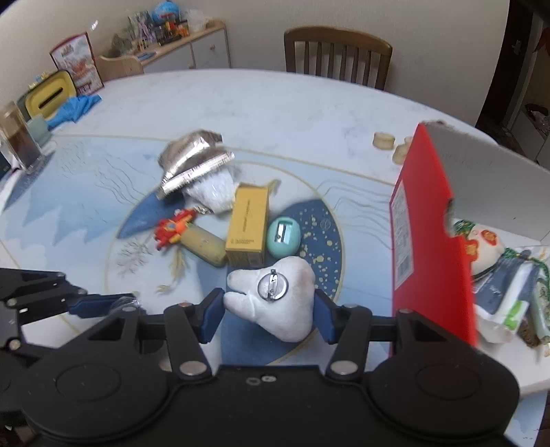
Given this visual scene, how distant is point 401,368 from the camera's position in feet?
0.17

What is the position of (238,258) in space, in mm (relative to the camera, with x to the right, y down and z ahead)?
(-26, 20, 217)

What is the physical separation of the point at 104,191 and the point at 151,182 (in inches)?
3.22

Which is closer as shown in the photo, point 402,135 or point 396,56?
point 402,135

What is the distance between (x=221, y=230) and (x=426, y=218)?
0.19 m

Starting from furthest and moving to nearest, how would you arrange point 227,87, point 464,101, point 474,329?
point 464,101
point 227,87
point 474,329

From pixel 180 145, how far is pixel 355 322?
27.8cm

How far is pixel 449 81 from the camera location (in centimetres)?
78.7

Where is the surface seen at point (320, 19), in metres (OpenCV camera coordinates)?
(0.221, -0.933, 0.800)

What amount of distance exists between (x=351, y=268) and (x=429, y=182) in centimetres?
10.5

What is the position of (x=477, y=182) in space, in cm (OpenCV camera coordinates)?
(22.0, -5.5, 20.1)

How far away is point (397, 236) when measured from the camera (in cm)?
22.2

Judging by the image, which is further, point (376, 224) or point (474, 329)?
point (376, 224)

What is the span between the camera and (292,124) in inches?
14.30

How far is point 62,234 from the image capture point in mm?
270

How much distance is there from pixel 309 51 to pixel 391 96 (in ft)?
2.33

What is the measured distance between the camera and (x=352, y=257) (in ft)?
0.76

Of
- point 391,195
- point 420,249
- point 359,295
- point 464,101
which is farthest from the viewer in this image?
point 464,101

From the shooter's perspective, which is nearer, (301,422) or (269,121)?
(301,422)

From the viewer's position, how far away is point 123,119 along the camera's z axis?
434 millimetres

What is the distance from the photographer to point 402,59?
32.15 inches

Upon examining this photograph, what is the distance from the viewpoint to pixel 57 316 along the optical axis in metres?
0.20

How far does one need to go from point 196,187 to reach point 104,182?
0.17 m
